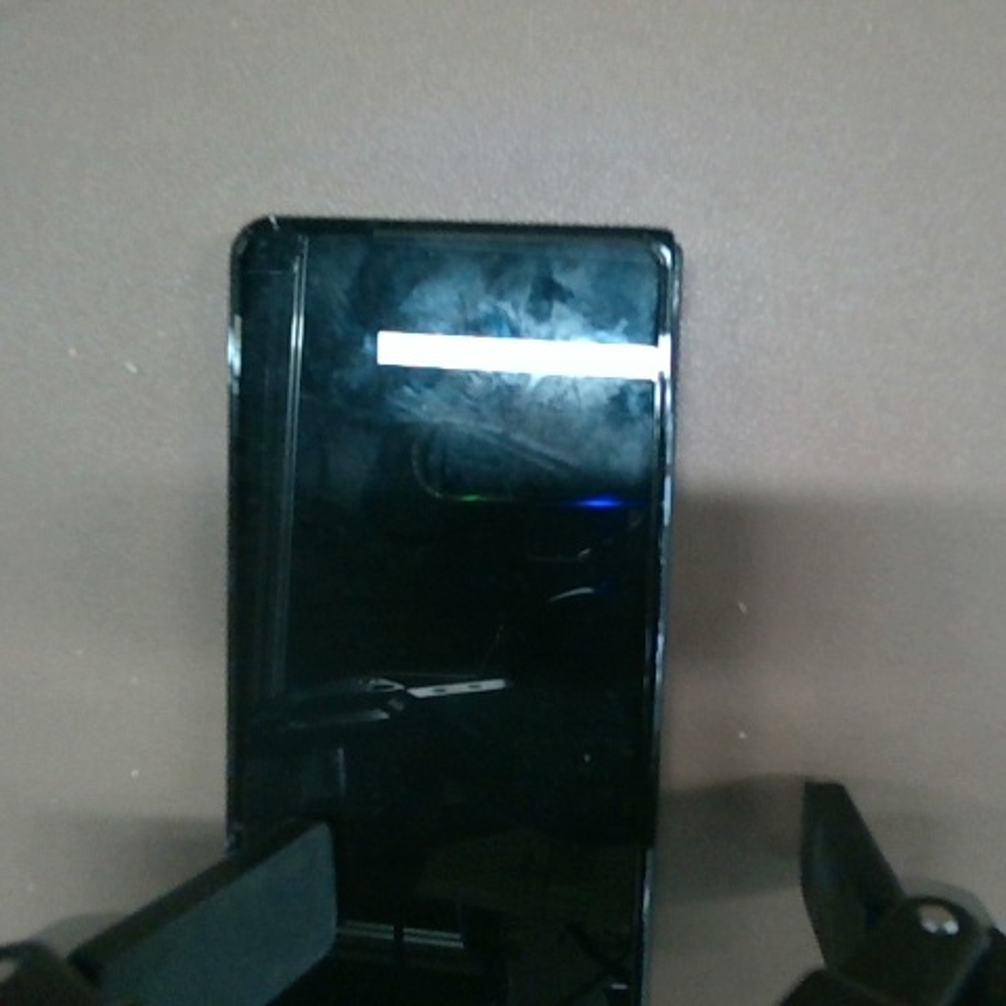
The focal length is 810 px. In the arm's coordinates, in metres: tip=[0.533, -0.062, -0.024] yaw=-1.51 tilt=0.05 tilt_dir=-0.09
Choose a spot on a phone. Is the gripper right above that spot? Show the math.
Phone: pixel (455, 388)
Going straight down, the gripper lands at: (572, 801)
Gap right in the picture ≈ -0.015 m
Gap up in the picture ≈ 0.081 m
Picture right, in the arm's axes = (cos(yaw), sin(yaw)) = (cos(-1.51), sin(-1.51)) = (0.061, -0.998)
Picture up, in the arm's axes = (-sin(yaw), cos(yaw)) = (0.998, 0.061)
Move = gap right × picture right + gap up × picture up = -0.015 × (0.061, -0.998) + 0.081 × (0.998, 0.061) = (0.080, 0.020) m
Target = tip + move = (0.533, -0.062) + (0.080, 0.020) = (0.613, -0.042) m
Distance to move = √(0.080² + 0.020²) = 0.082 m
Lined up (within 0.02 m)? 0.082 ≥ 0.02, so no
